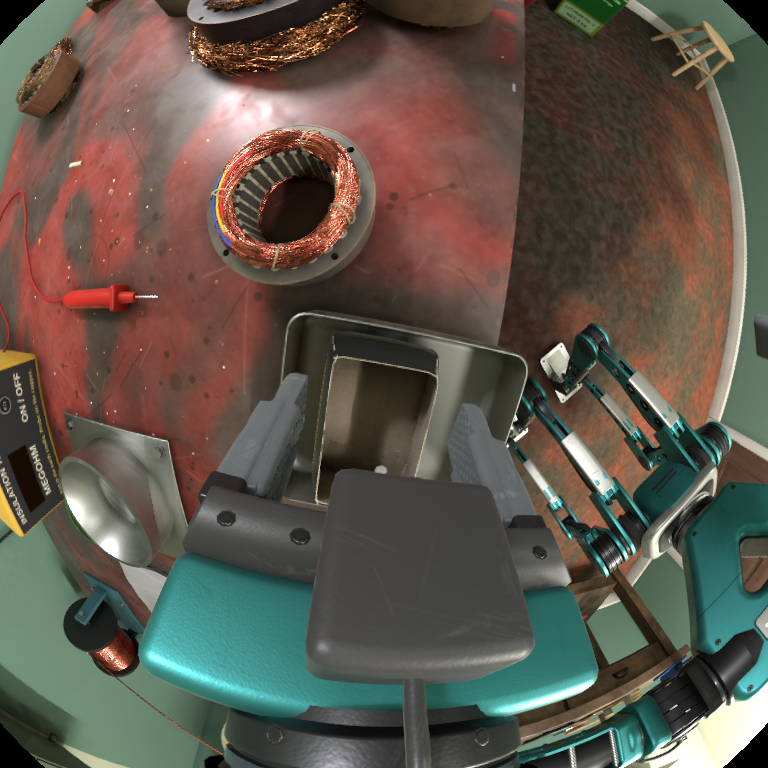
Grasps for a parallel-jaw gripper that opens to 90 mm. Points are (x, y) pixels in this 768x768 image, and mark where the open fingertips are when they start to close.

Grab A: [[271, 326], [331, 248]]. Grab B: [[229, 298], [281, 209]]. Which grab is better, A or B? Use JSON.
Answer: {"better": "B", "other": "finger_hits_object"}

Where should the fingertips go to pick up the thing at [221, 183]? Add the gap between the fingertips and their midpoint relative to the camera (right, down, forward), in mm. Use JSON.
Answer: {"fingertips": [[240, 299], [300, 223]], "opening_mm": 59, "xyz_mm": [-69, -73, 166]}

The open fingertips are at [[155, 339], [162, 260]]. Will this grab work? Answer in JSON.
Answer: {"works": false, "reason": "off_balance"}

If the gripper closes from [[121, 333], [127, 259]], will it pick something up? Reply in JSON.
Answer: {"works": true}

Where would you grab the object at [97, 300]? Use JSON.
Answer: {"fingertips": [[108, 319], [110, 275]]}

